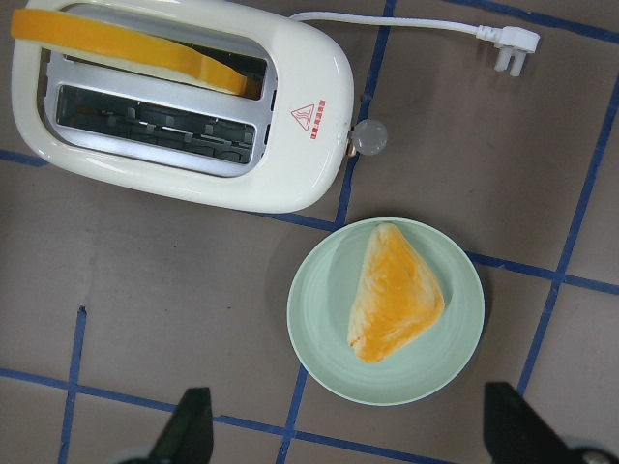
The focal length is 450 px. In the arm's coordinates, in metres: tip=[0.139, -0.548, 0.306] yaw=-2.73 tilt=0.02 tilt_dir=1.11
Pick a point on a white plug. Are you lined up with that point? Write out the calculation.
White plug: pixel (516, 43)
Spot straight below the gripper: (328, 258)
Error right in the picture ~ 0.175 m
Error up in the picture ~ 0.201 m
Picture right, in the arm's axes = (cos(yaw), sin(yaw)) = (cos(-2.73), sin(-2.73)) = (-0.916, -0.400)
Picture up, in the arm's axes = (-sin(yaw), cos(yaw)) = (0.400, -0.916)
Move = error right * picture right + error up * picture up = 0.175 * (-0.916, -0.400) + 0.201 * (0.400, -0.916) = (-0.080, -0.254) m
Target = tip + move = (0.139, -0.548) + (-0.080, -0.254) = (0.059, -0.802) m
Distance to move = sqrt((-0.080)**2 + (-0.254)**2) = 0.266 m
Lined up (within 0.02 m)? 0.266 >= 0.02, so no
